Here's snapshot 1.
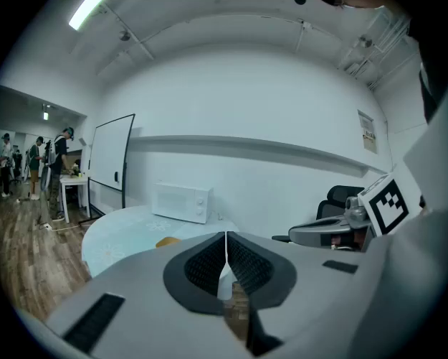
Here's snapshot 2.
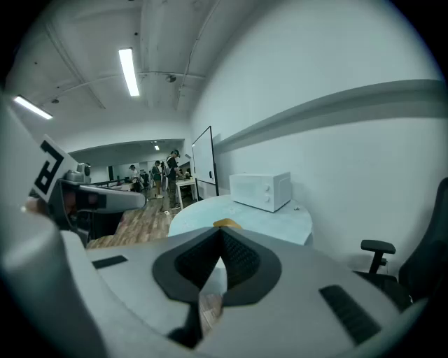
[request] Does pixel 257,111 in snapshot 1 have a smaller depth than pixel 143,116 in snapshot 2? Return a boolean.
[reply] True
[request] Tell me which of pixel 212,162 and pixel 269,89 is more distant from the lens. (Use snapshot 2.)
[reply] pixel 212,162
